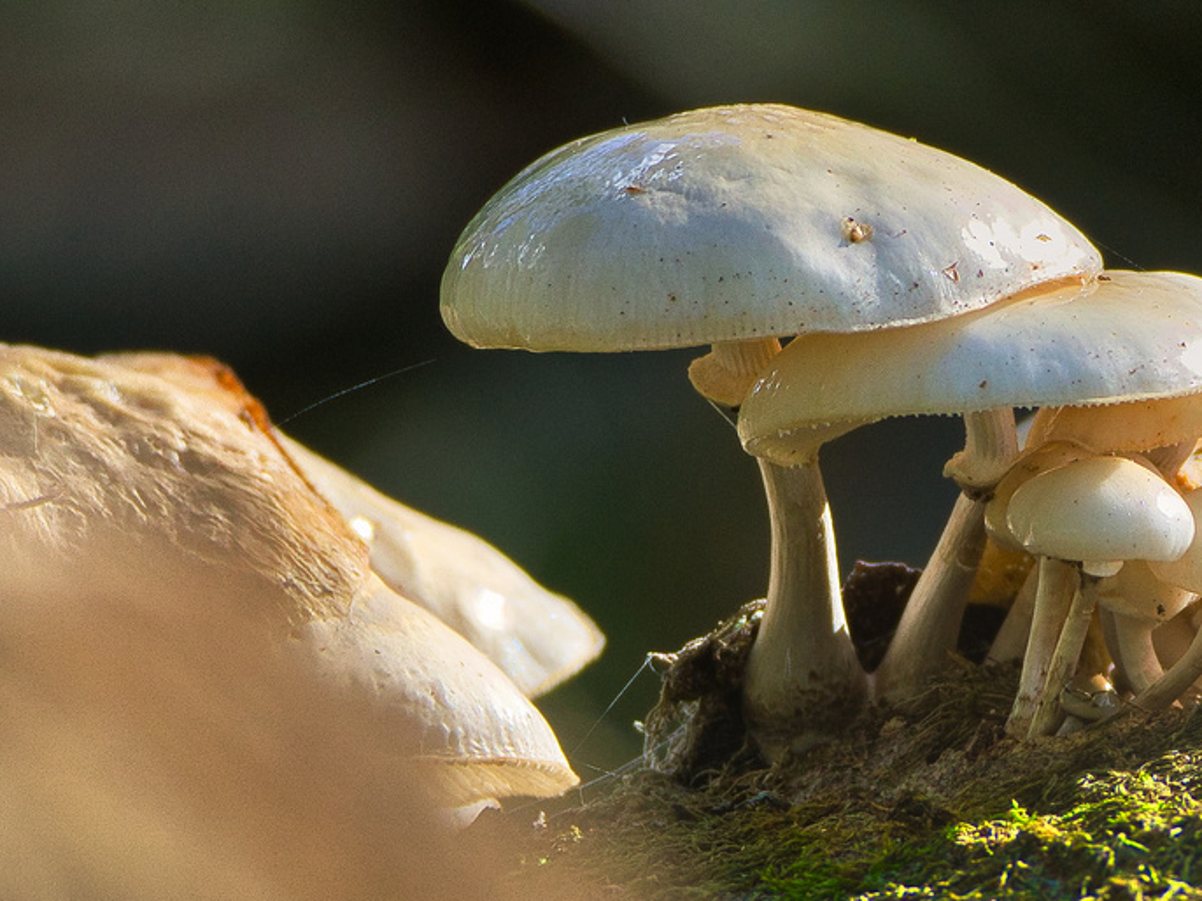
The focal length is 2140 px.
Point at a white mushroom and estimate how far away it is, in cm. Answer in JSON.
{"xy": [750, 286], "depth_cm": 13.5}
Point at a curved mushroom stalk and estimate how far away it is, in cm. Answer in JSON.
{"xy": [948, 561], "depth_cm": 17.0}
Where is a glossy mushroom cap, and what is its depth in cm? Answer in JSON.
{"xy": [205, 510], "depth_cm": 15.8}
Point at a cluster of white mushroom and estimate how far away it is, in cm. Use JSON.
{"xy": [1073, 496], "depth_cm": 14.0}
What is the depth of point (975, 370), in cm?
13.8
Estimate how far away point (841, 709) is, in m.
0.17
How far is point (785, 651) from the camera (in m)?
0.17
